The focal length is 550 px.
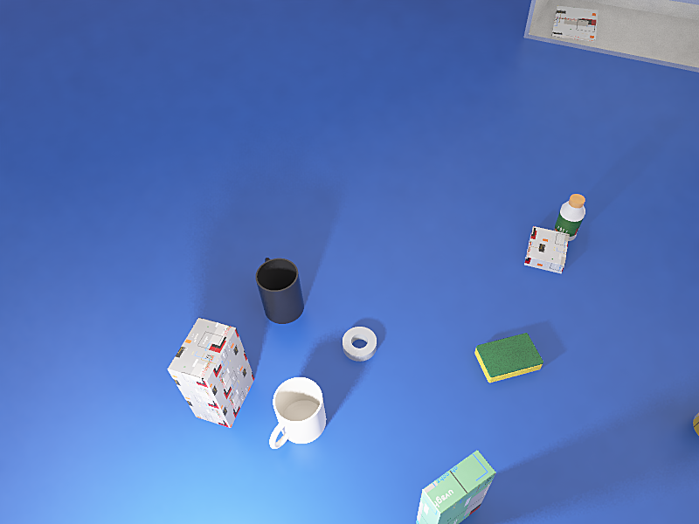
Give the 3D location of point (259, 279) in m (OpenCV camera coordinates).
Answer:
(-0.175, 0.035, 1.066)

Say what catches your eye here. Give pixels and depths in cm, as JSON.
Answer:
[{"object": "box", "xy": [212, 372], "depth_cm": 84.7}, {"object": "bottle", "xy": [570, 216], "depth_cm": 116.0}, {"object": "mug", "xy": [282, 300], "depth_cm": 104.6}]

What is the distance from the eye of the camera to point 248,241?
4.109 ft

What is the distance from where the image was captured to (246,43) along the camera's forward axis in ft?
5.973

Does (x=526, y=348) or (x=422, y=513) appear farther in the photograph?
(x=526, y=348)

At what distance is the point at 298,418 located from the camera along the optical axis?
97.1cm

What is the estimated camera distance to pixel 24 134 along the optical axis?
154.5 centimetres

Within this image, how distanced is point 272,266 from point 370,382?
294 millimetres

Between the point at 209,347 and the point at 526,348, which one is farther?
the point at 526,348

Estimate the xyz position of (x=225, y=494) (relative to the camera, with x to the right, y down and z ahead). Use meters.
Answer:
(-0.202, 0.380, 0.897)

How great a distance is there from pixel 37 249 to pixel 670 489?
134.5 cm

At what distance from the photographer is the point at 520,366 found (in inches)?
39.16

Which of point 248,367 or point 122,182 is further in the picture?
point 122,182

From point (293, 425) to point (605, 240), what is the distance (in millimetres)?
795

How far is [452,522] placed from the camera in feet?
2.659

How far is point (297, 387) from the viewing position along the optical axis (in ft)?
3.129

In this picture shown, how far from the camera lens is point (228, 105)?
159.8 cm

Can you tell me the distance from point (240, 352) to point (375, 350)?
0.261 meters
